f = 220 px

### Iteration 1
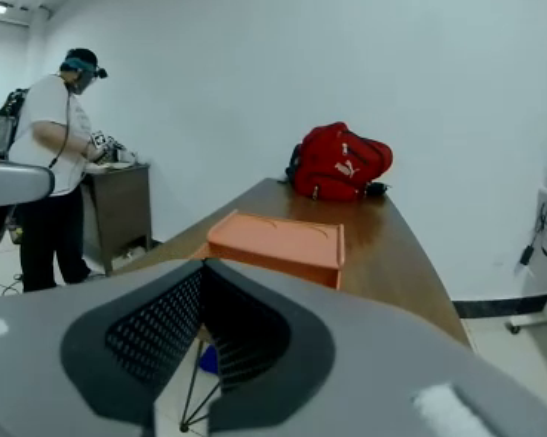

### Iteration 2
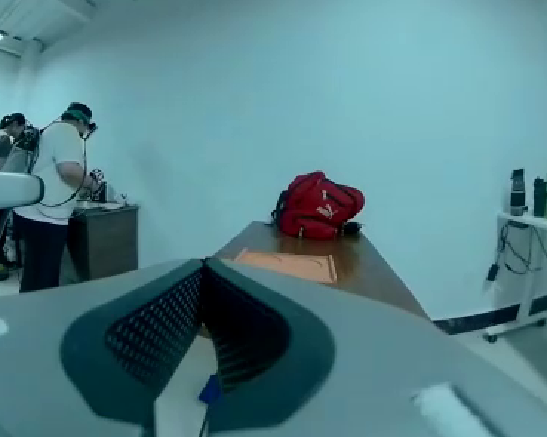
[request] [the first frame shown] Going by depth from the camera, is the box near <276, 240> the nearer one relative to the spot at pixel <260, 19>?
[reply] Yes.
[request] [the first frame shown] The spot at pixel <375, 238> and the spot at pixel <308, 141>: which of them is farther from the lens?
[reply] It's the spot at pixel <308, 141>.
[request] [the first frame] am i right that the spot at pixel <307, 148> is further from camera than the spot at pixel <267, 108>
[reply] No.
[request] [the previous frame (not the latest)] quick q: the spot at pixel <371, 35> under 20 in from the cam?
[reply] No.
